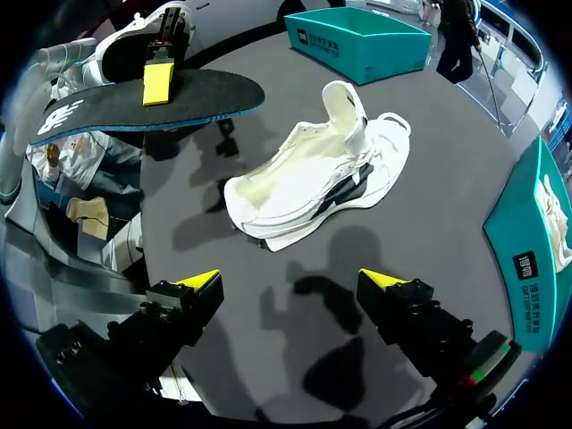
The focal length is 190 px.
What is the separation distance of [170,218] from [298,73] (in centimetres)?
48.1

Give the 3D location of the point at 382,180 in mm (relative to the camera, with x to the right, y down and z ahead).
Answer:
(126, -34, 234)

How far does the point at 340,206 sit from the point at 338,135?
0.096 meters

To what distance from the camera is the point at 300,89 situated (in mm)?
397

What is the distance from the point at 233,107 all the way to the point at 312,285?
23.0 cm

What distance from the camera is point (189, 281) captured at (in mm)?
84

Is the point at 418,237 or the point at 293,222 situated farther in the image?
the point at 418,237

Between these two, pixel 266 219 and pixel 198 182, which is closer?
pixel 266 219

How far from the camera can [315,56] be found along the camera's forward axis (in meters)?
0.436

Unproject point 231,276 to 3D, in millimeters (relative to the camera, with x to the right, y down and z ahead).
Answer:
(-91, 109, 267)

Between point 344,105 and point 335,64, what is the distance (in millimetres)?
357

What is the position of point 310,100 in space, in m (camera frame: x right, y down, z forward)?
(0.046, -0.235, 0.375)

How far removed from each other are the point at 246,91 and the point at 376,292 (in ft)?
0.613

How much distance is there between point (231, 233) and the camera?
0.964 feet

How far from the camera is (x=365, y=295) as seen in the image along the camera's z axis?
99 millimetres

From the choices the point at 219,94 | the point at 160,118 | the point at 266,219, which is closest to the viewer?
the point at 160,118

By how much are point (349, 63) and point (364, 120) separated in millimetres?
344

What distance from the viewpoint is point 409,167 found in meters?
0.273

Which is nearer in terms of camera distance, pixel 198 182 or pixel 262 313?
pixel 262 313

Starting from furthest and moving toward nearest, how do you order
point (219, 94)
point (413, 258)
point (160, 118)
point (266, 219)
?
point (413, 258)
point (266, 219)
point (219, 94)
point (160, 118)

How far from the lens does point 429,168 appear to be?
264 mm

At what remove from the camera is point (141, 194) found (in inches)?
15.08

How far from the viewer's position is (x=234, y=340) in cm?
22.8
